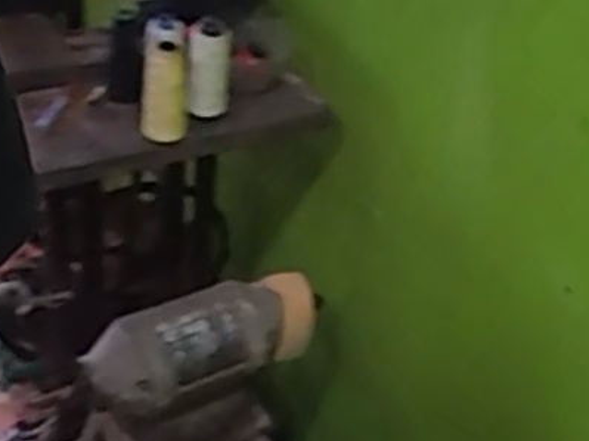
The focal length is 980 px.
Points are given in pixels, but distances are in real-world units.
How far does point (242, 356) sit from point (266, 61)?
362 millimetres

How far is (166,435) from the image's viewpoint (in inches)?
50.13

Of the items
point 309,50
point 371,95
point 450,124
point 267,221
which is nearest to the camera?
point 450,124

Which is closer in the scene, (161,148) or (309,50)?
(161,148)

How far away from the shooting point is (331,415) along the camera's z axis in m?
1.526

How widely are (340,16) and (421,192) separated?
24.5 centimetres

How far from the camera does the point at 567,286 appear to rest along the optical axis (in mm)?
977

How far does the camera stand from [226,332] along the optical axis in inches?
47.99

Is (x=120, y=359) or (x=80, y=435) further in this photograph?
(x=80, y=435)

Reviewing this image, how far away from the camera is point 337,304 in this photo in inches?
55.56

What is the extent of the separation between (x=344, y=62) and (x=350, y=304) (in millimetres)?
355

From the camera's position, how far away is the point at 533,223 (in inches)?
39.36

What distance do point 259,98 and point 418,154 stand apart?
0.684ft

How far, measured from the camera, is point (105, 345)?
3.930 feet

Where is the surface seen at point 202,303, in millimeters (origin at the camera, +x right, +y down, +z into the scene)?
(-112, 101, 1241)

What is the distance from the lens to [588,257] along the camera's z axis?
3.095 feet

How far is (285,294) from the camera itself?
4.240 feet

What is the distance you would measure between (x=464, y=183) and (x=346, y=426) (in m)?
0.552

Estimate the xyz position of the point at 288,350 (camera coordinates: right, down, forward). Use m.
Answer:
(-0.007, 0.168, 1.296)

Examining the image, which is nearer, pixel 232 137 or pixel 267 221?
pixel 232 137

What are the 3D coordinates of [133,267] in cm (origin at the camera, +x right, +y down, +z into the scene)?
(-25.4, 7.4, 160.8)

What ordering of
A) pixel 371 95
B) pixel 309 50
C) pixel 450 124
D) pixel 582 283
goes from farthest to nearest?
pixel 309 50
pixel 371 95
pixel 450 124
pixel 582 283

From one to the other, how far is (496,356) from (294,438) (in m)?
0.617
